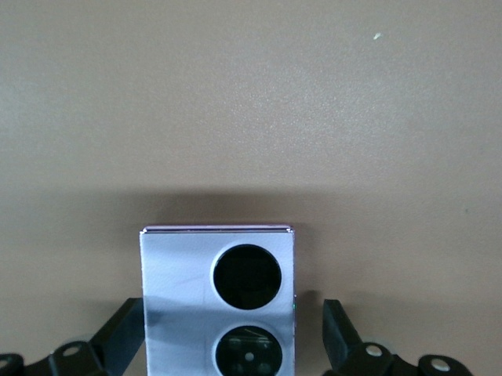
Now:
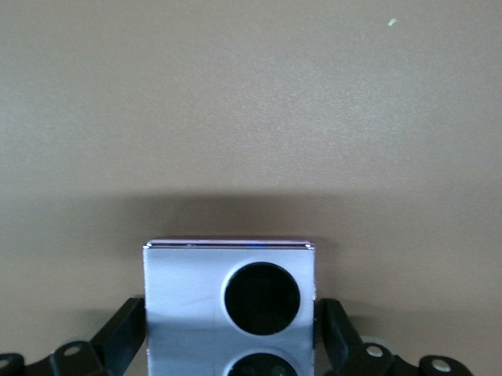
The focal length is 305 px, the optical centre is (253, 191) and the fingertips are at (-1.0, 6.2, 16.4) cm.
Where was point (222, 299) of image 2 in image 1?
[211, 278]
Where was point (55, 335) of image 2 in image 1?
[57, 325]
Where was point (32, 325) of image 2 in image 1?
[36, 314]
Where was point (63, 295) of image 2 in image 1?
[66, 286]
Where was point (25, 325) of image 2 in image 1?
[29, 314]
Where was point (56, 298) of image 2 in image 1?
[59, 289]
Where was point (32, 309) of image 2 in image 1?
[36, 299]
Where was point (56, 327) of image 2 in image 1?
[59, 317]
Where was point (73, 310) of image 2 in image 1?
[75, 301]
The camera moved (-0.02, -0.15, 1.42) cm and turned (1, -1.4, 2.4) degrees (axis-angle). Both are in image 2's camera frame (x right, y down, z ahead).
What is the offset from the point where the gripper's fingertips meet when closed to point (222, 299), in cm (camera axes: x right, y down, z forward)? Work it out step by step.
Same point in image 1: (211, 278)
Lens distortion: small
Without the rotation = (211, 278) rotated by (-1, 1.4, -2.4) degrees = (222, 285)
Disparity in y = 285 - 299 = -14 px
Pixels from centre = 285 - 191 = 94 px
Depth = (focal length * move down - pixels from centre * move ahead) / disparity = (305 * (-0.15) - 94 * 1.42) / (-14) = (-45.75 - 133.48) / (-14) = -179.23 / (-14) = 12.8 cm
Right of the camera = (x - centre x) * depth / focal length = (222 - 253) * 12.8 / 305 = -1.3 cm
Down from the camera = (y - centre y) * depth / focal length = (299 - 191) * 12.8 / 305 = 4.5 cm
From the fingertips = (right, down, depth) - fingertips = (-1.3, 4.5, 12.8) - (-1.0, 6.2, 16.4) = (-0.3, -1.7, -3.6) cm
Between the fingers? no
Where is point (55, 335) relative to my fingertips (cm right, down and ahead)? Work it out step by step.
Same point in image 1: (57, 325)
Lens distortion: small
Without the rotation = (57, 325) rotated by (-1, 1.4, -2.4) degrees = (72, 337)
Disparity in x = 72 - 55 = 17 px
Pixels from centre = 72 - 253 = -181 px
Depth = (focal length * move right - pixels from centre * move ahead) / disparity = (305 * (-0.02) - (-181) * 1.42) / 17 = (-6.1 - (-257.02)) / 17 = 250.92 / 17 = 14.8 cm
Right of the camera = (x - centre x) * depth / focal length = (55 - 253) * 14.8 / 305 = -9.6 cm
Down from the camera = (y - centre y) * depth / focal length = (335 - 191) * 14.8 / 305 = 7.0 cm
From the fingertips = (right, down, depth) - fingertips = (-9.6, 7.0, 14.8) - (-1.0, 6.2, 16.4) = (-8.6, 0.8, -1.6) cm
Between the fingers? no
